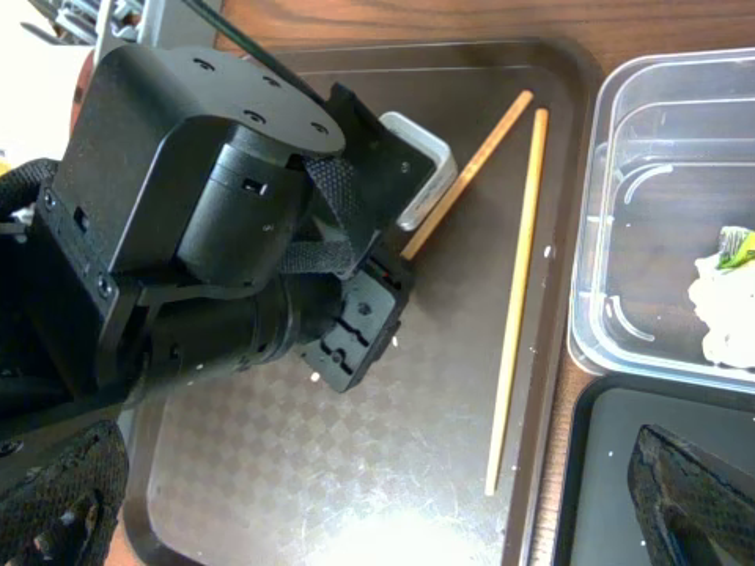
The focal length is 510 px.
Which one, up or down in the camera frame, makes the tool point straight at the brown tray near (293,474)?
Needs to go down.
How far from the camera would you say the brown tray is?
It's roughly 351 mm from the lens.
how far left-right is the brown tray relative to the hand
It comes to 55 mm to the left.
